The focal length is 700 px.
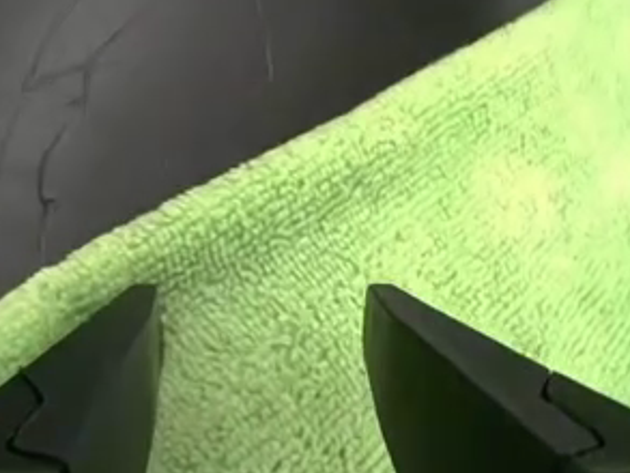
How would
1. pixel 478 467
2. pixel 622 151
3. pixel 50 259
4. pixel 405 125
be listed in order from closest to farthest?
pixel 478 467 → pixel 50 259 → pixel 405 125 → pixel 622 151

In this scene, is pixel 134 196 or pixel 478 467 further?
pixel 134 196

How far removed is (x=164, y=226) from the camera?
0.352 feet

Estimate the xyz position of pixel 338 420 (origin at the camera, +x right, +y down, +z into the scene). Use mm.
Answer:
(3, 29, 115)

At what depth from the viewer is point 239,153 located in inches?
5.01

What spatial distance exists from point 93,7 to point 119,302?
0.060m

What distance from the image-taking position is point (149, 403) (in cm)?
9.4

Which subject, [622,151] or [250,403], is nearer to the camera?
[250,403]

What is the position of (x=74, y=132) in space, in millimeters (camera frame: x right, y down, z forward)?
(-41, -18, 113)

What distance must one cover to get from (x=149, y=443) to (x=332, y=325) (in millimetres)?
37

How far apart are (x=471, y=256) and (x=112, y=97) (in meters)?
0.076

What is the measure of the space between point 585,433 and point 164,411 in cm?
6.0

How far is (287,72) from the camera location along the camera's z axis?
0.139 metres

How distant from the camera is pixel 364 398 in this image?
11.9 cm

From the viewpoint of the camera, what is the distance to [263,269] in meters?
0.118

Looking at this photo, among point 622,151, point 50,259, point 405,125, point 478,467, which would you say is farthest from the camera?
point 622,151

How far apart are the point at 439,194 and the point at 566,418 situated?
77 mm

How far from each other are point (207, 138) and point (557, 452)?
3.25 inches

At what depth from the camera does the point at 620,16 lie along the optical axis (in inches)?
7.56

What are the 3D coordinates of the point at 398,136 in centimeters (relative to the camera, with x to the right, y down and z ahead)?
(1.6, -2.0, 13.9)

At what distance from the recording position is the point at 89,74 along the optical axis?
118mm

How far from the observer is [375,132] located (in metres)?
0.136

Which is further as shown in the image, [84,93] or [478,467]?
[84,93]
